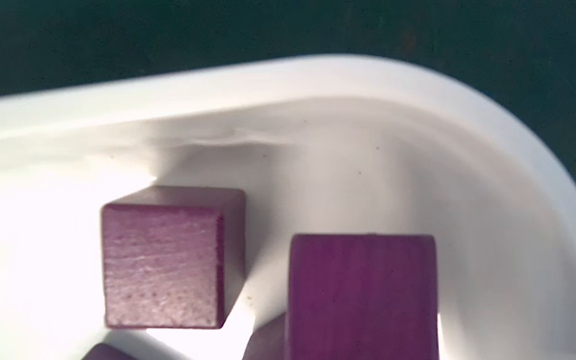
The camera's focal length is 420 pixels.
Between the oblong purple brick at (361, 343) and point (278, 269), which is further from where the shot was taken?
point (278, 269)
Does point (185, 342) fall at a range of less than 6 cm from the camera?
No
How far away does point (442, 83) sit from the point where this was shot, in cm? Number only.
6.4
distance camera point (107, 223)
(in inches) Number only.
4.1
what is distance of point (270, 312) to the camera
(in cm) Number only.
13.6
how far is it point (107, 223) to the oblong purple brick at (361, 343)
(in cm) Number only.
6.4
